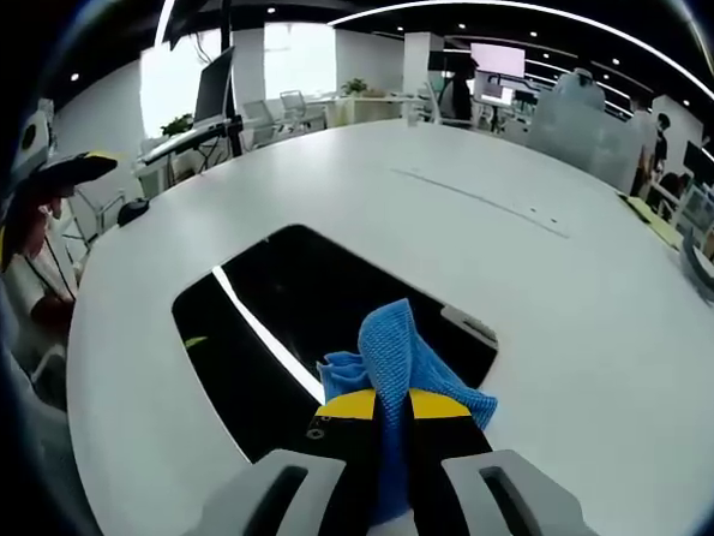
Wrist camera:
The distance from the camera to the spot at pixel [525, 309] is one hundred sixty-six millimetres.
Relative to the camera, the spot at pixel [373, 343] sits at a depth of one hundred twenty millimetres.
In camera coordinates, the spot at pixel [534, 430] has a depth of ninety-seven millimetres.
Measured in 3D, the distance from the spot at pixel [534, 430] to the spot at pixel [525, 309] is ninety-nine millimetres.
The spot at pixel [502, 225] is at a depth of two hundred sixty-one millimetres.
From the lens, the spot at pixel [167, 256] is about two hundred fifty-eight millimetres away.
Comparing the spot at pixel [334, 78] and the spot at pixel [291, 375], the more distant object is the spot at pixel [334, 78].
